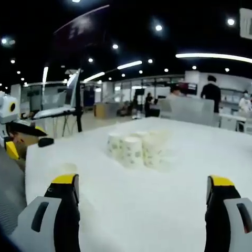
The distance between the lens and the lone cup located at 67,168 is 0.6 feet.
Checking the surface at 104,174 against the surface at 128,61, the one with less depth is the surface at 104,174.
The actual distance between the surface at 220,73 and the lone cup located at 67,168 is close to 18.1 feet.
Relative to the camera, the surface at 163,38 sits at a depth of 7.4 feet.
Between the surface at 230,103 and the surface at 107,86, the one more in the foreground is the surface at 230,103.
